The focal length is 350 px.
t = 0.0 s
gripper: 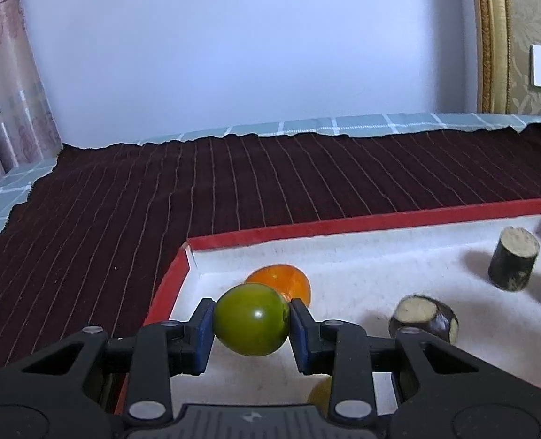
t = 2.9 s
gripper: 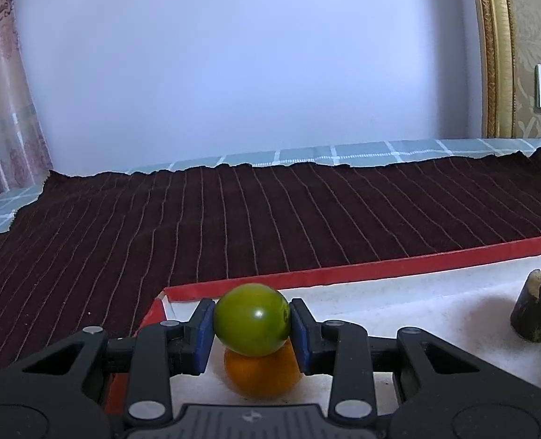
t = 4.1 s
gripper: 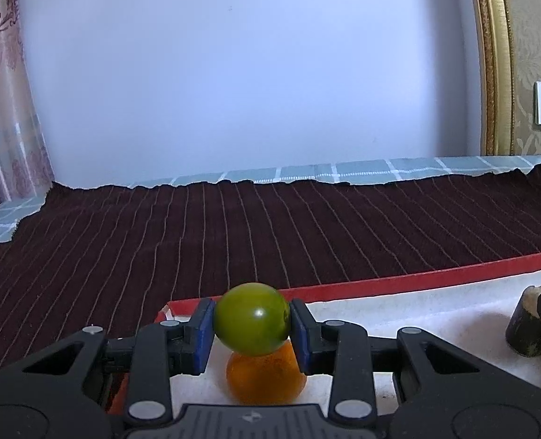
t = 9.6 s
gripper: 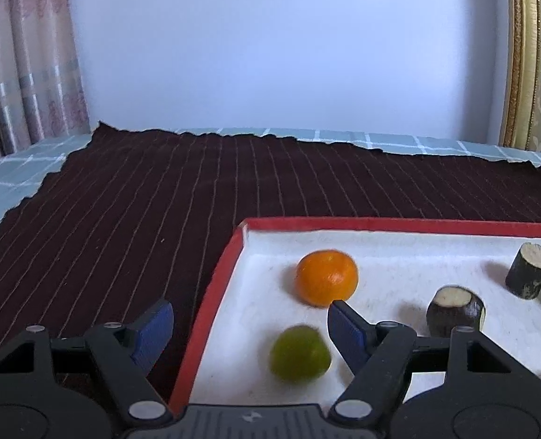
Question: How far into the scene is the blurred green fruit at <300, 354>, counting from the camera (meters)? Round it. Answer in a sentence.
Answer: The blurred green fruit at <300, 354> sits about 0.17 m away.

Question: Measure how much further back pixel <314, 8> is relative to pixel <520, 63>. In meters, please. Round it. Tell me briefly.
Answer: Around 0.18 m, I think.

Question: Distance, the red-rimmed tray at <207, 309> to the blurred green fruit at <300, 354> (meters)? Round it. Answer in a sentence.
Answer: That's roughly 0.06 m.

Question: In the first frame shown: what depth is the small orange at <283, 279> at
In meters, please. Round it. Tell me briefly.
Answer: Somewhere near 0.21 m.

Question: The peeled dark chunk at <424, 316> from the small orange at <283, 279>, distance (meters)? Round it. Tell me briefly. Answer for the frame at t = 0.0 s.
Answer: Best guess: 0.09 m.

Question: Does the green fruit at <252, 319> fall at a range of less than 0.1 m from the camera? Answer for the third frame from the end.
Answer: No.

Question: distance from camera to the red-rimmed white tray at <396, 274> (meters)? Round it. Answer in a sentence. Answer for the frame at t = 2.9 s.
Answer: It's 0.21 m away.

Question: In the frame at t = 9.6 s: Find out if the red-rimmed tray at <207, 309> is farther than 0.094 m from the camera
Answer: Yes.

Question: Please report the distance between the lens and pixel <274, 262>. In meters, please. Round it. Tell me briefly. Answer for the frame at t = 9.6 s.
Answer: Depth: 0.28 m.

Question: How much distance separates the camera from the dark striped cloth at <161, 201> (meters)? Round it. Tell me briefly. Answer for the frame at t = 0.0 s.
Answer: Depth: 0.39 m.

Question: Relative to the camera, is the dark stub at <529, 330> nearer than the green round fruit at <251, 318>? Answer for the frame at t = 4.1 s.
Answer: No.

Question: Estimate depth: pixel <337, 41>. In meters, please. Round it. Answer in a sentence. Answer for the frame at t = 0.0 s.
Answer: It's 0.72 m away.

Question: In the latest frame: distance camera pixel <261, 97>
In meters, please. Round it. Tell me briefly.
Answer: 0.88 m, roughly.

